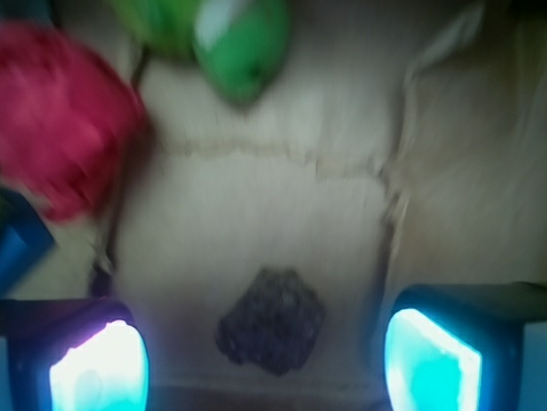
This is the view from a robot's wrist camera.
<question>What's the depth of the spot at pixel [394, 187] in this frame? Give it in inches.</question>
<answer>Estimated at 5 in.</answer>
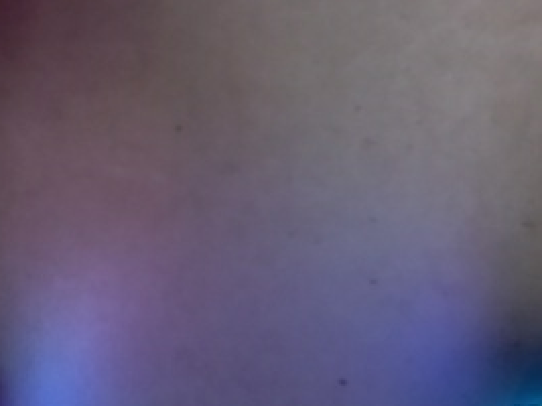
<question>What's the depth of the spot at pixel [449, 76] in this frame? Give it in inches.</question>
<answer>Estimated at 3 in.</answer>
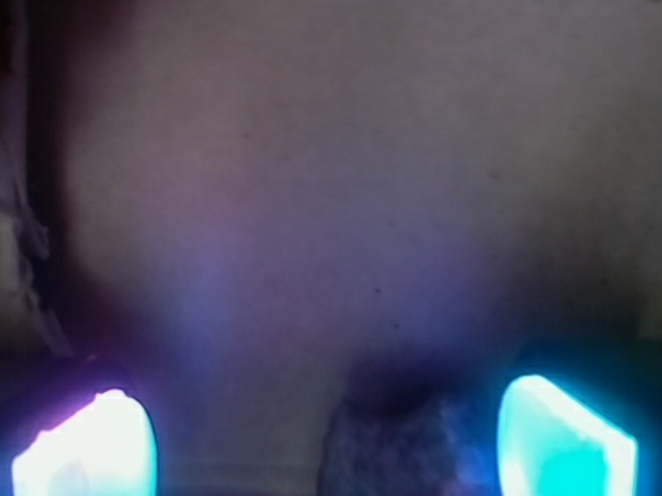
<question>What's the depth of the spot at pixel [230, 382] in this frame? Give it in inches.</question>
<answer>Estimated at 3 in.</answer>
